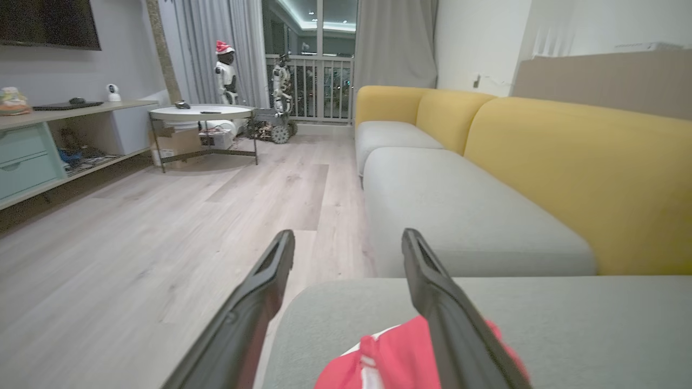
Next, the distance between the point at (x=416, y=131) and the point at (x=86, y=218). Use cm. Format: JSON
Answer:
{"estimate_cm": 218}
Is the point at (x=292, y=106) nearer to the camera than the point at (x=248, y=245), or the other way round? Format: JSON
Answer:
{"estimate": "point at (x=248, y=245)"}
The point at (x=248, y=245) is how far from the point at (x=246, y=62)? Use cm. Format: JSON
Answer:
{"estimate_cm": 294}
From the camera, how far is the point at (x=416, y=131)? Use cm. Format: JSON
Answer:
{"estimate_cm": 215}
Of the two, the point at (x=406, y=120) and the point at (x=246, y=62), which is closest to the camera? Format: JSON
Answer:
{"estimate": "point at (x=406, y=120)"}
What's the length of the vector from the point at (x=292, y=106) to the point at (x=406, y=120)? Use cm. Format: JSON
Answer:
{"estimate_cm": 156}
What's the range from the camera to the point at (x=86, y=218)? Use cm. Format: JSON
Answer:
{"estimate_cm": 143}
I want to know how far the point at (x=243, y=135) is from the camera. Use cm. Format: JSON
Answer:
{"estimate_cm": 339}
